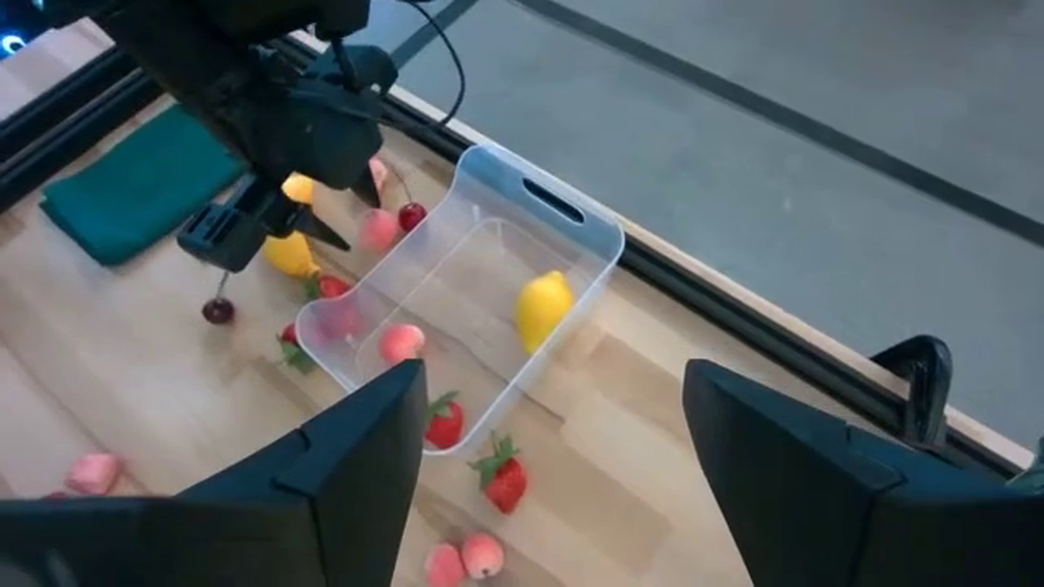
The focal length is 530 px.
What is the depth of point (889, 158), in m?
1.418
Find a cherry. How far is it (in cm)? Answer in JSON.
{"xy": [219, 310], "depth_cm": 40.9}
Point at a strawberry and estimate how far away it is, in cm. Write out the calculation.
Location: (501, 472)
Opposite edges: (479, 485), (522, 465)
Apparent size = √((522 - 479)² + (485 - 465)²) = 47 px
True size ≈ 3.1 cm
Depth = focal length · true size / apparent size = 530 · 3.1 / 47 = 35.0 cm
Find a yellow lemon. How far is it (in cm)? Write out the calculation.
Location: (545, 299)
Opposite edges: (519, 332), (564, 278)
Apparent size = √((564 - 519)² + (332 - 278)²) = 70 px
True size ≈ 5.0 cm
Depth = focal length · true size / apparent size = 530 · 5.0 / 70 = 37.9 cm
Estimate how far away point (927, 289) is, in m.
1.249
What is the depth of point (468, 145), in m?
0.465
